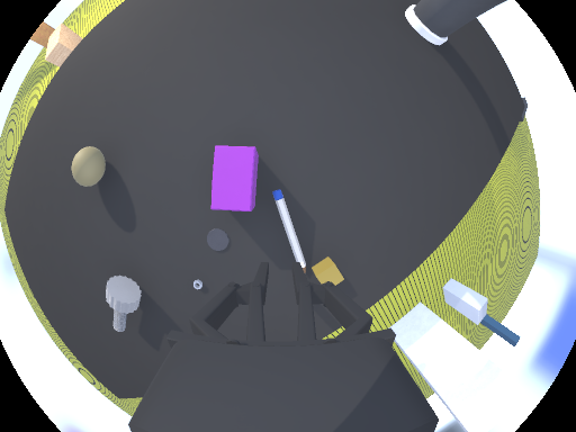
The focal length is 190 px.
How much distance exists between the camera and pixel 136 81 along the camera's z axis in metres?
0.15

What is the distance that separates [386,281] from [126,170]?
349 millimetres

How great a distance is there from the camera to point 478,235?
3.994 ft

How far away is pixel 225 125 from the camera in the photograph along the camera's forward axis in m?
0.18

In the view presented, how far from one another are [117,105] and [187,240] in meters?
0.21

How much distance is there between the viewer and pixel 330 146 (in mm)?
189

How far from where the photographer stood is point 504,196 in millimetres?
1218

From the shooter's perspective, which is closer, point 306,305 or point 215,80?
point 306,305

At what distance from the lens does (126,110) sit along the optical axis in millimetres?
157

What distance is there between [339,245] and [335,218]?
0.099 ft

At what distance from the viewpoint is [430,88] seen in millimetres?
187

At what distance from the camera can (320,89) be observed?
17.8cm

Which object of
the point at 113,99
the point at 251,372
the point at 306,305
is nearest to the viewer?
the point at 251,372

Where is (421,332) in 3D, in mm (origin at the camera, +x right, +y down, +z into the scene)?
(952, 831, 987)

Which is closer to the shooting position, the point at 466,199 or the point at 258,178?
the point at 258,178

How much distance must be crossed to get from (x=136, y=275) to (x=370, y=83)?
37.4 centimetres

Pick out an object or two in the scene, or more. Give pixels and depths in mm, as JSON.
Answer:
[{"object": "block", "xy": [327, 271], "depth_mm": 184}, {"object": "coin", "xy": [217, 240], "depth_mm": 190}, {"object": "ball", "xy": [88, 165], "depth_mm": 127}, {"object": "bolt", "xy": [122, 299], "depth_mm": 150}, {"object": "pencil", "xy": [289, 228], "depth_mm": 189}]

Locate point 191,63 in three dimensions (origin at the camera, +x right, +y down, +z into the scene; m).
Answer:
(-0.112, -0.178, 0.158)
